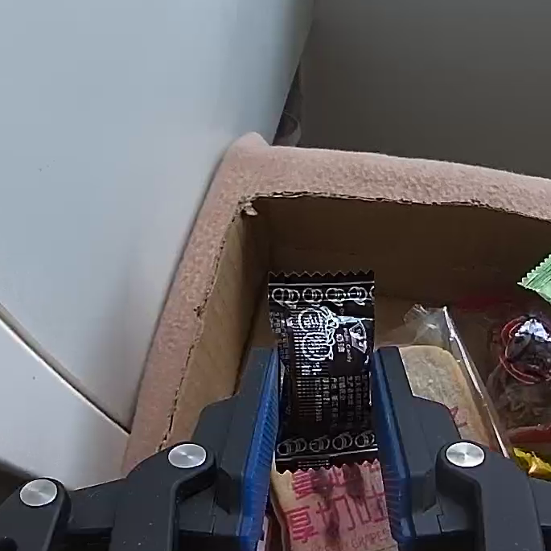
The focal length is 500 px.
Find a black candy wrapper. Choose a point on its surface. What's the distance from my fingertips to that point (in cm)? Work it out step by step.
Where the fingertips would meet: at (324, 362), depth: about 13.1 cm
Black candy wrapper: at (318, 314), depth: about 12.5 cm
Ahead = object depth - fingertip depth = 12.5 - 13.1 = -0.6 cm
Right of the fingertips: about -0.1 cm
Down from the fingertips: about -1.4 cm
Distance = sqrt(ahead^2 + right^2 + down^2) = sqrt((-0.6)^2 + (-0.1)^2 + (-1.4)^2) = 1.5 cm
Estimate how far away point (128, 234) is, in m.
0.210
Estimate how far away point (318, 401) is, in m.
0.118
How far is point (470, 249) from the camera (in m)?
0.224
